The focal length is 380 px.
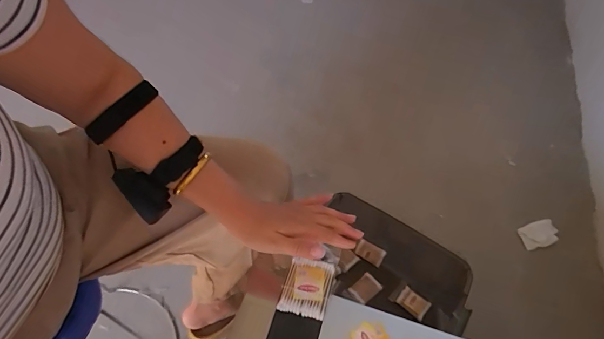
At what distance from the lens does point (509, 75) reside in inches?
62.10

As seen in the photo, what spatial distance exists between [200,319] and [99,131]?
1.724 feet

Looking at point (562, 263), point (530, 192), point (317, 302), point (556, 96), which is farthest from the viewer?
point (556, 96)

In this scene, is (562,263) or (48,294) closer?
(48,294)

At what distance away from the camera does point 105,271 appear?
52.2cm

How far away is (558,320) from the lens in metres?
1.01

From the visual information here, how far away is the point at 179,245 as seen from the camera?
560 millimetres

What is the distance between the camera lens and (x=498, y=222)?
3.704 ft

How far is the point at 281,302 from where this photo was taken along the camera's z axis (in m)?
0.50

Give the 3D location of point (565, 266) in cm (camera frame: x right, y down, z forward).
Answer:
(72.4, 26.7, 103.8)

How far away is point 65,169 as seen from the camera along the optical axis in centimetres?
47.4

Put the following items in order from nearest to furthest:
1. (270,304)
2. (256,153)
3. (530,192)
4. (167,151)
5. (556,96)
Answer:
1. (167,151)
2. (256,153)
3. (270,304)
4. (530,192)
5. (556,96)

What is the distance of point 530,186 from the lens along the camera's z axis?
1.20 meters

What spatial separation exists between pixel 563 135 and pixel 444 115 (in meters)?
0.42

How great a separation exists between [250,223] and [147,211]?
0.12m

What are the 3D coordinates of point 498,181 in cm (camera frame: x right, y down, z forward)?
(63.9, 3.8, 122.9)

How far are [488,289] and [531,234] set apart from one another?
202 mm

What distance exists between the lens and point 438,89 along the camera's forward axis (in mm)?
1703

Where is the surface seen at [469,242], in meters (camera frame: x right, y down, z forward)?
(0.503, 0.218, 1.135)

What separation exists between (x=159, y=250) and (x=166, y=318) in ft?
1.54

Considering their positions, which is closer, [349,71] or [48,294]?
[48,294]

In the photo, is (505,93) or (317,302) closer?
(317,302)

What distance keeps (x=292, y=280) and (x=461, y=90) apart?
141.2cm
